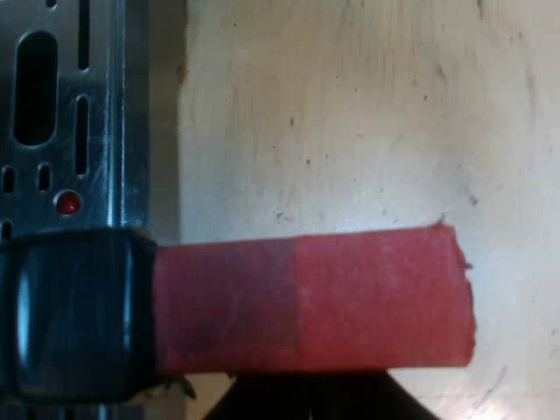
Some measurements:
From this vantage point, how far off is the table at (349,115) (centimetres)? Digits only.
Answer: 29.2
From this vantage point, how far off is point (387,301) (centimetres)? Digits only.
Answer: 8.3
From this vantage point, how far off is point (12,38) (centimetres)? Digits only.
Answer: 24.6
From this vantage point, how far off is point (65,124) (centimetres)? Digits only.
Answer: 23.6
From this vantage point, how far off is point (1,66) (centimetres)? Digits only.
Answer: 24.3
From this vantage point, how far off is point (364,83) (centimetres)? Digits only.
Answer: 29.5
